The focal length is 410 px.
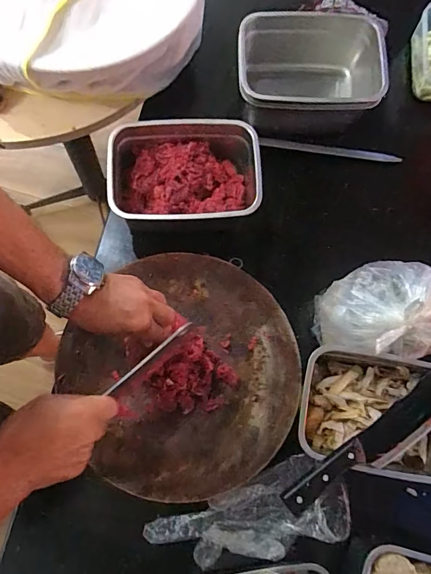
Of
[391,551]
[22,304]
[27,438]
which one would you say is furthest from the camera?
[22,304]

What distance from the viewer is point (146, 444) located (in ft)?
1.732

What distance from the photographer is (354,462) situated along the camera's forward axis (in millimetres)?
481

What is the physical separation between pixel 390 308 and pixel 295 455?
23.6 centimetres

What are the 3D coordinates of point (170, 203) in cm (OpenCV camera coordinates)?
(-6.7, -12.1, 60.5)

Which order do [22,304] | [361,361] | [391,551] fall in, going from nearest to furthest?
[391,551], [361,361], [22,304]

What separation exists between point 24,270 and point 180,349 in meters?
0.211

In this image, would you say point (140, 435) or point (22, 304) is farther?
point (22, 304)

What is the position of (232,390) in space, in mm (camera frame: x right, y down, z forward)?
(22, 145, 553)

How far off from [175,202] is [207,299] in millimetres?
152

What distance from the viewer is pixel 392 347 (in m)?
0.524

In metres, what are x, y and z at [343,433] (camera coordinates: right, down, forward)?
(0.173, 0.200, 0.545)

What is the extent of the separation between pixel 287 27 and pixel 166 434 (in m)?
0.630

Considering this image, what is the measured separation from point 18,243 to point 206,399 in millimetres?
310

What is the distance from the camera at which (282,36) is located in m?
0.669

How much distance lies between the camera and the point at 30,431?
35.5 centimetres

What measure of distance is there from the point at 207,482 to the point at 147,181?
0.438m

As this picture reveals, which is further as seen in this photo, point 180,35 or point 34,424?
point 180,35

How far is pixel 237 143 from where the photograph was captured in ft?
2.061

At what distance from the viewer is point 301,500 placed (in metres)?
0.452

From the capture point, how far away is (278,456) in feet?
1.833

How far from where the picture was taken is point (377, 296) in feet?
1.807

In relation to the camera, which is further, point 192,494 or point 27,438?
point 192,494
